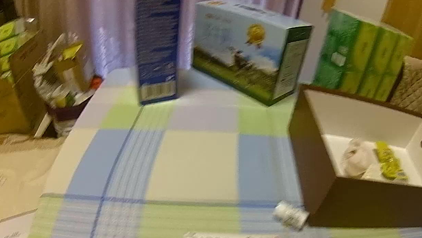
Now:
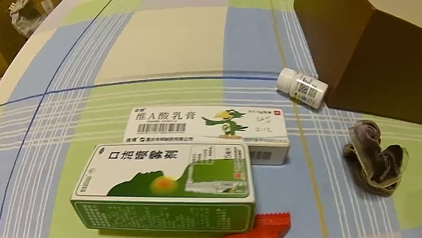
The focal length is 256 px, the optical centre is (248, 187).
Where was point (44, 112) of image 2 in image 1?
[106, 215]
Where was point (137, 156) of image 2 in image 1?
out of view
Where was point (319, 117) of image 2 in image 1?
[301, 234]
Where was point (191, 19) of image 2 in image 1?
[212, 147]
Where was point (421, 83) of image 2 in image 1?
[372, 207]
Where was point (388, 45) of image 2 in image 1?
[347, 191]
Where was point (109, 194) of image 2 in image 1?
out of view
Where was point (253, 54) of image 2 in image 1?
[258, 184]
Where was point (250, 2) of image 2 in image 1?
[254, 127]
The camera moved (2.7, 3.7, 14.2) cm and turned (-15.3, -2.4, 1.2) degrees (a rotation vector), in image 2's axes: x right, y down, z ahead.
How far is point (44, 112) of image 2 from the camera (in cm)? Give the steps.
In image 1: (106, 215)
Lens distortion: too large to triangulate
Depth by eye ≈ 20.7 cm
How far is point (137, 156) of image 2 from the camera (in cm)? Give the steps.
In image 1: out of view, so can't triangulate
Depth by eye ≈ 15.9 cm
